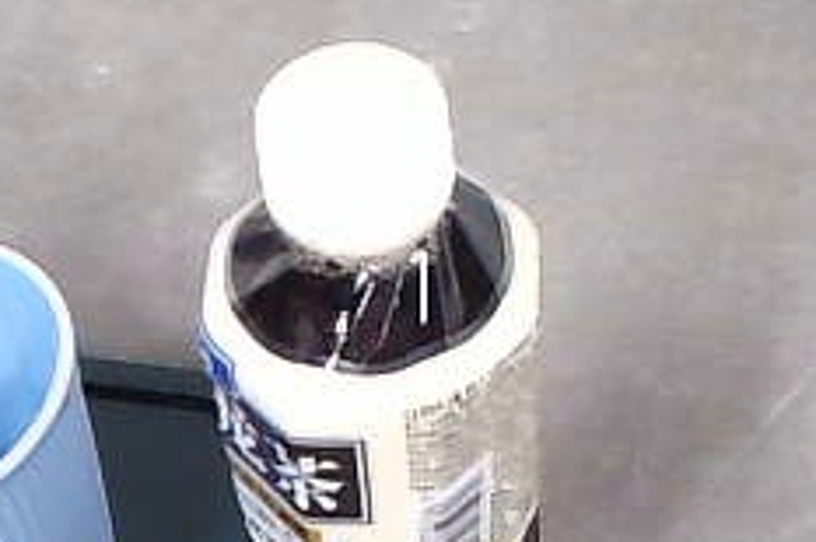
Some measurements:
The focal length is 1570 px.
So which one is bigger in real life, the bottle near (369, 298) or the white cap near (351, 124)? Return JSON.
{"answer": "bottle"}
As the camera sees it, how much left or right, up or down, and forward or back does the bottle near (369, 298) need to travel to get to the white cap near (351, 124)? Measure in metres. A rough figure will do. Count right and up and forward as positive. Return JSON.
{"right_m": 0.00, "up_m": 0.03, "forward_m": -0.01}
